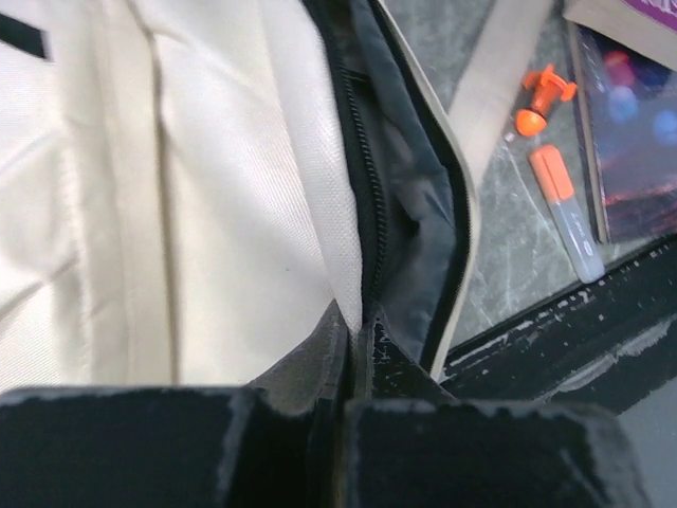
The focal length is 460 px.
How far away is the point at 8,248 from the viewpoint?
27.2cm

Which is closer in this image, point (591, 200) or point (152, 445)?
point (152, 445)

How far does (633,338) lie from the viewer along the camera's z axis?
37.9 centimetres

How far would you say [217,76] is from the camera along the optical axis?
28.5 cm

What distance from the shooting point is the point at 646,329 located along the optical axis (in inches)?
15.01

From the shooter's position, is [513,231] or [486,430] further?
[513,231]

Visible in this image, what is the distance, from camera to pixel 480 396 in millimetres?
354

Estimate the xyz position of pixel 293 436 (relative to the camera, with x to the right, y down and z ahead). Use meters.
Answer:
(-0.004, 0.018, 0.046)

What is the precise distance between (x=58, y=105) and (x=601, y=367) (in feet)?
1.446

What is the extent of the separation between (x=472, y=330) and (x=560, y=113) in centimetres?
19.5

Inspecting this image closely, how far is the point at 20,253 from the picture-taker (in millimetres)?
273

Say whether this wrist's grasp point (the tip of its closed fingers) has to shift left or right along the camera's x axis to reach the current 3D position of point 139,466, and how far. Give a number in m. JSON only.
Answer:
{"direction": "left", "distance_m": 0.021}

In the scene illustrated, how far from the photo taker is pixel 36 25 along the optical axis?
281mm

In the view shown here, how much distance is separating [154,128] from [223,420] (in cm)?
29.4

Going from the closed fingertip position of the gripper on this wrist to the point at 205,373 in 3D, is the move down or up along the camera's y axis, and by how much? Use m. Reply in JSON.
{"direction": "down", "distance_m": 0.056}

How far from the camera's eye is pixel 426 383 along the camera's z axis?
79 millimetres

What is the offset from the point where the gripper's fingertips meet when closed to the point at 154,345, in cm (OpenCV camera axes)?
(-11.9, 3.7, 13.9)

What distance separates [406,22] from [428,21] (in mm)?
18

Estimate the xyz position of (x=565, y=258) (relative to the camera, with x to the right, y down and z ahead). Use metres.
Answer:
(0.192, 0.004, 0.368)

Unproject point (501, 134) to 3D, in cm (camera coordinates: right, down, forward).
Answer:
(13.1, -9.5, 35.5)

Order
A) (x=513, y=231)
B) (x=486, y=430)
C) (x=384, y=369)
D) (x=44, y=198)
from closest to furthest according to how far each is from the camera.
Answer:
(x=486, y=430)
(x=384, y=369)
(x=44, y=198)
(x=513, y=231)

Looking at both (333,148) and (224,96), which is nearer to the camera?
(333,148)

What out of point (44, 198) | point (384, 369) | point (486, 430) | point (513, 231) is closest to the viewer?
point (486, 430)

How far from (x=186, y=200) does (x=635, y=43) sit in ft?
1.167

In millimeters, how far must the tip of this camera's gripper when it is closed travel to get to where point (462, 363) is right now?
232

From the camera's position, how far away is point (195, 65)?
28.7 centimetres

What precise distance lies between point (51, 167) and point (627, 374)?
1.504 feet
